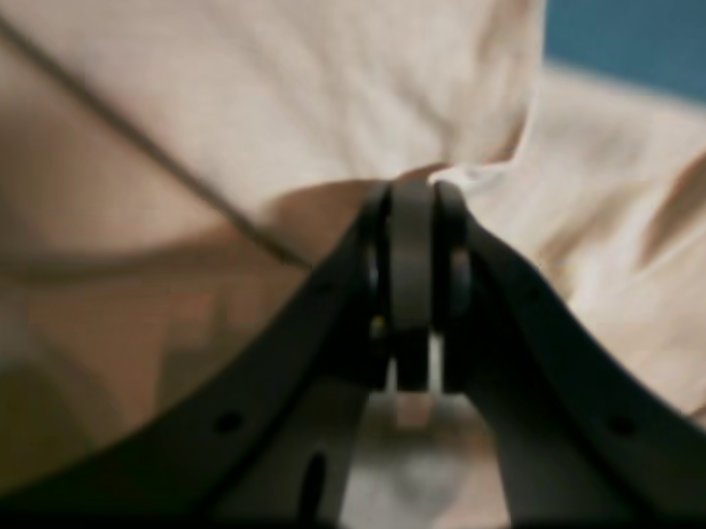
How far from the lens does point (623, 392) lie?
0.189 ft

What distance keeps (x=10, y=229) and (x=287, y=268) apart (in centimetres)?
7.9

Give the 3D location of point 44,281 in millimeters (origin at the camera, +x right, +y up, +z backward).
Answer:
(-87, -4, -154)

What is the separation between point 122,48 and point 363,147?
65mm

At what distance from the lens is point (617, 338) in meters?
0.123

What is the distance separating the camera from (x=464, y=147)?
12.1 centimetres

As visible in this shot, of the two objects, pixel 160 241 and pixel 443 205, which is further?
pixel 160 241

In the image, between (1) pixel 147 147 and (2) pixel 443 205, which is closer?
(2) pixel 443 205

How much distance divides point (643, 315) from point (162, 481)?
0.384ft

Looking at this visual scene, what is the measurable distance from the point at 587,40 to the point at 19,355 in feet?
0.598

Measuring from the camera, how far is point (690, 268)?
0.114 metres

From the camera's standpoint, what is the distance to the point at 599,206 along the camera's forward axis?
0.115m

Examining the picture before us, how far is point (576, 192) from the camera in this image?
115mm

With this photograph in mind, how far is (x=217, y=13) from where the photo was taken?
0.401 feet

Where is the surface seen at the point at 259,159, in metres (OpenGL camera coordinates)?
(-0.024, 0.028, -0.132)

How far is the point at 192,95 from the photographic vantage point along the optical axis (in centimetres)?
13.0

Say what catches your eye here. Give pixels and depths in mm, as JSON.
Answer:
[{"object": "cloth", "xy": [213, 58], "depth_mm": 126}]
